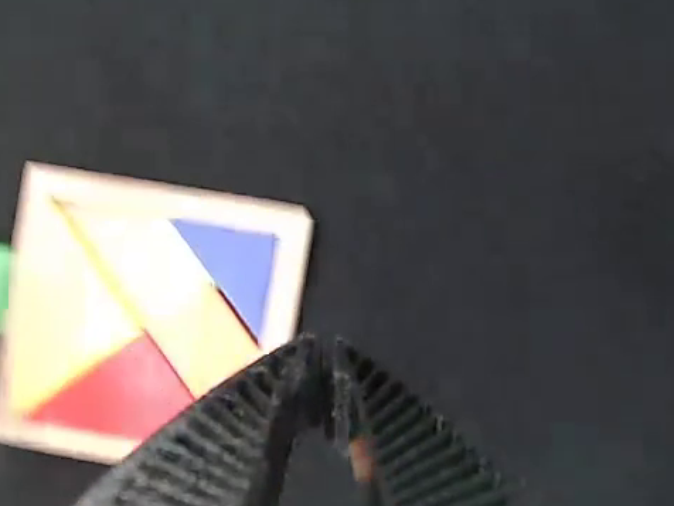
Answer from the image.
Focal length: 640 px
**Question:** Work out how far the surface at (x=191, y=175) is from the camera's viewpoint.
**Answer:** Approx. 11.0 inches

**Question:** For this image, determine the depth of the surface at (x=449, y=109).
**Answer:** Approx. 10.6 inches

**Question:** What's the range from the camera to the surface at (x=300, y=274)?
**Answer:** Approx. 10.9 inches

**Question:** Distance from the surface at (x=47, y=64) to the surface at (x=191, y=175)?
**Answer:** Approx. 3.1 inches

**Question:** What's the length of the vector from the surface at (x=176, y=75) to the surface at (x=92, y=329)?
**Answer:** Approx. 4.5 inches

